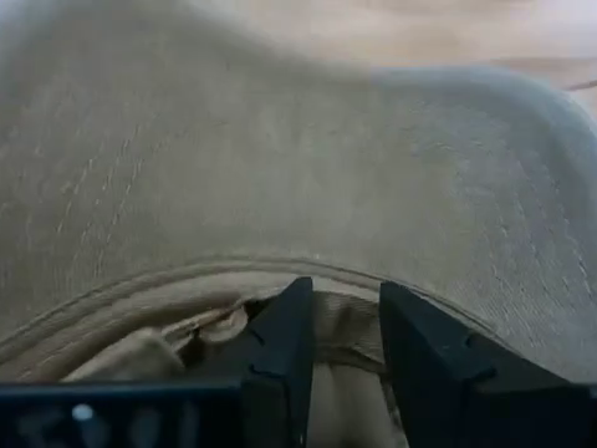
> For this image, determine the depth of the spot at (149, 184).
~13.8 centimeters.
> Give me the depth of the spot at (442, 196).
~16.6 centimeters.
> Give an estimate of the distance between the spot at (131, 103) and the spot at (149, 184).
~3.2 centimeters.
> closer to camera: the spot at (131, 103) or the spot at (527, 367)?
The spot at (527, 367).
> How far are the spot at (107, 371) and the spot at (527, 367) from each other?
~10.1 centimeters.
